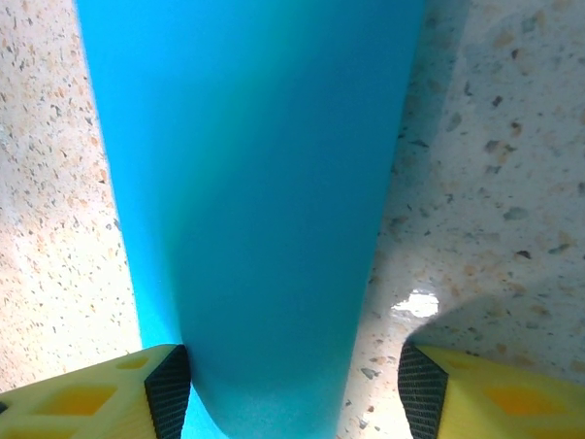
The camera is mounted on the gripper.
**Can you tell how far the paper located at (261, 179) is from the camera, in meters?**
Approximately 0.070 m

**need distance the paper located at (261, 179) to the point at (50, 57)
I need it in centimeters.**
Approximately 10.4 cm

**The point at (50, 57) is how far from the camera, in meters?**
Approximately 0.125 m

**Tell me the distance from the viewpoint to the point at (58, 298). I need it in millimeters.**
Approximately 177 mm

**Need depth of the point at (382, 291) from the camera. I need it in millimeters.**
Approximately 90 mm

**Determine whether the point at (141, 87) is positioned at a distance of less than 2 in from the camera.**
Nope

